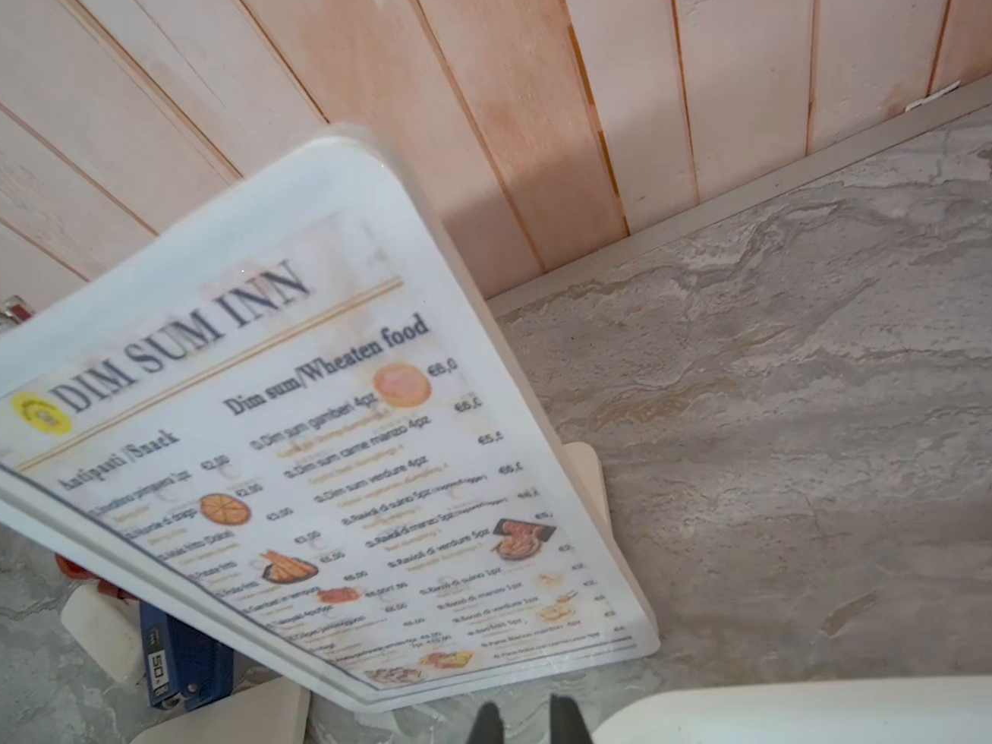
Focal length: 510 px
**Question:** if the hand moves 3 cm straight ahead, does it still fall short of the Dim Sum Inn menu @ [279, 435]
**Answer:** Yes

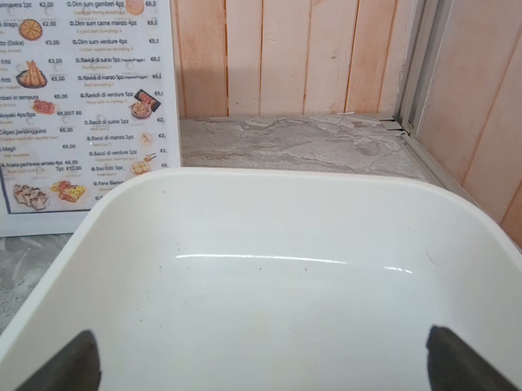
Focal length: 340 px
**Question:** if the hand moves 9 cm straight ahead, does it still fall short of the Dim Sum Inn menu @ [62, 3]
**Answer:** Yes

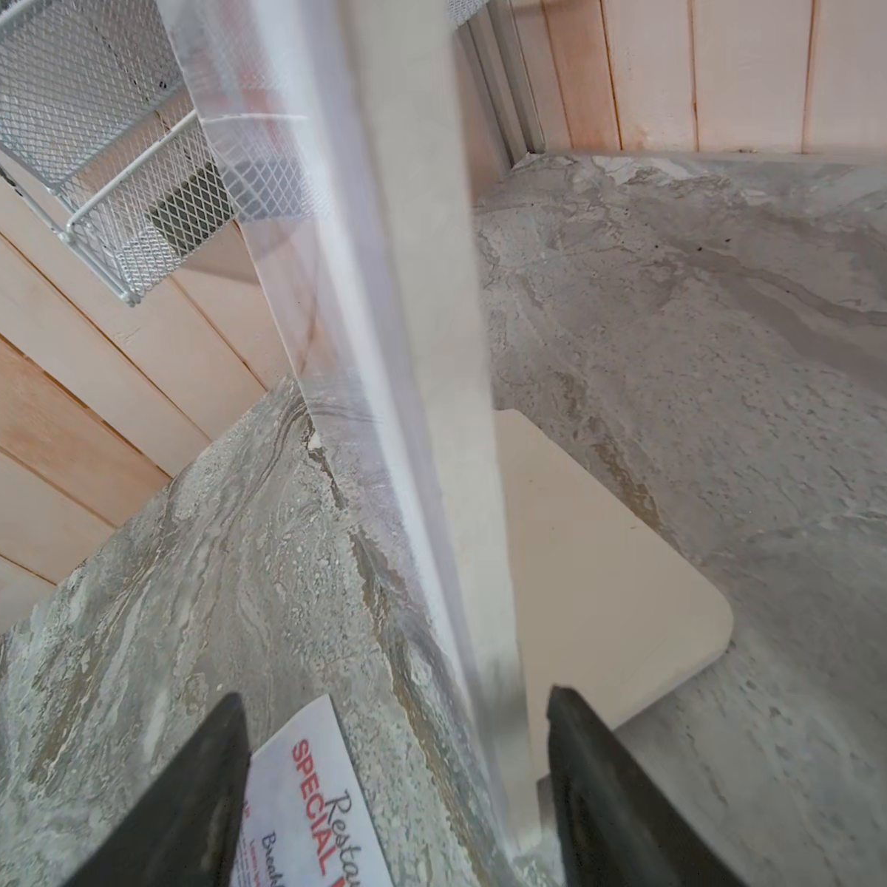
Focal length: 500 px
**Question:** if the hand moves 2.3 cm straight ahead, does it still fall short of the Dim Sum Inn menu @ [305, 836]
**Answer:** Yes

